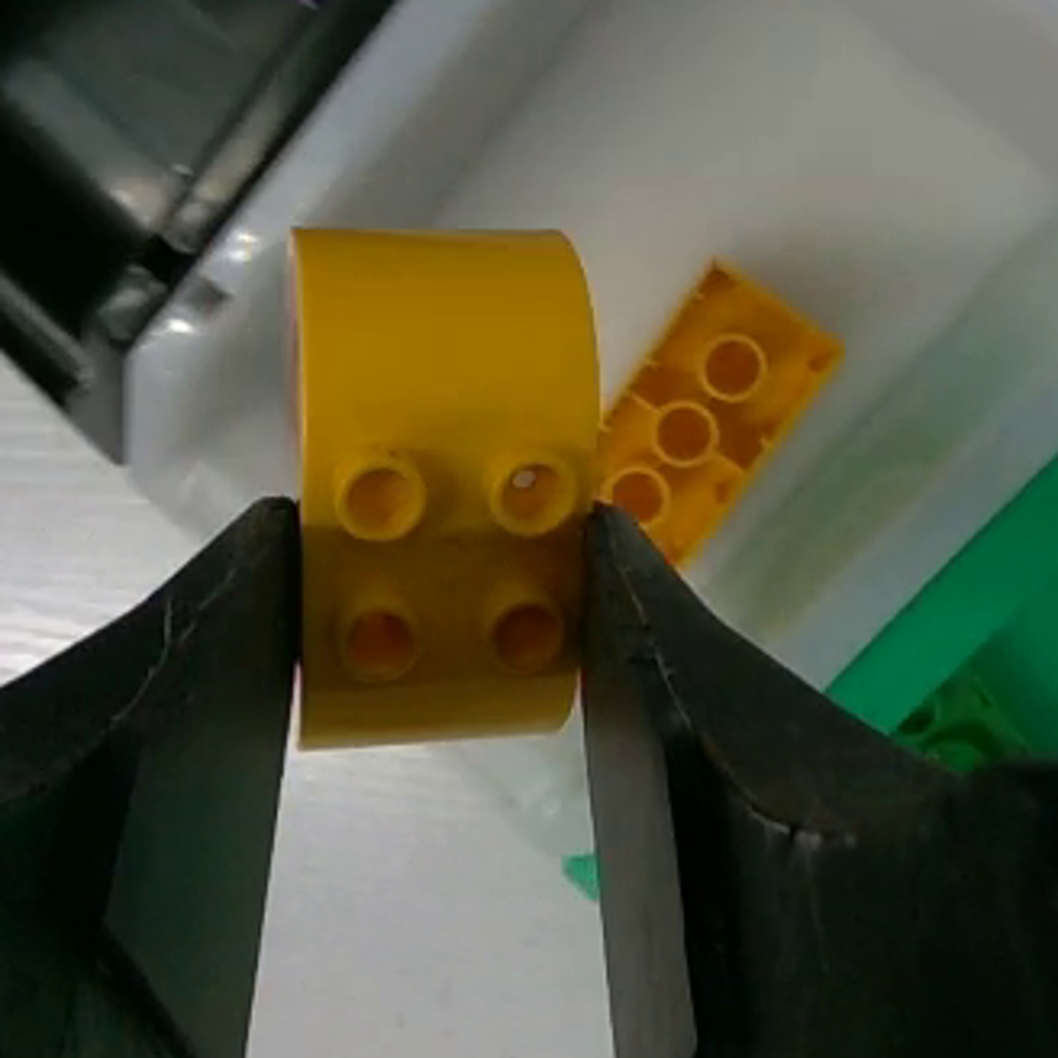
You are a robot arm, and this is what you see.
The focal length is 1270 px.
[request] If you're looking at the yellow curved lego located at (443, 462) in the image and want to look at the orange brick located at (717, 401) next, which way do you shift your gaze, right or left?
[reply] right
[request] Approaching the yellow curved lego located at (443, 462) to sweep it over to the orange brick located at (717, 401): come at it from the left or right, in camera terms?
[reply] left
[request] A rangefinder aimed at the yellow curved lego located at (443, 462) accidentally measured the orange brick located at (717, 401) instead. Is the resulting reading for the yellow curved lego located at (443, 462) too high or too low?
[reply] too high
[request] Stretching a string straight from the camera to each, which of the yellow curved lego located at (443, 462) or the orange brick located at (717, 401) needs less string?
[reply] the yellow curved lego
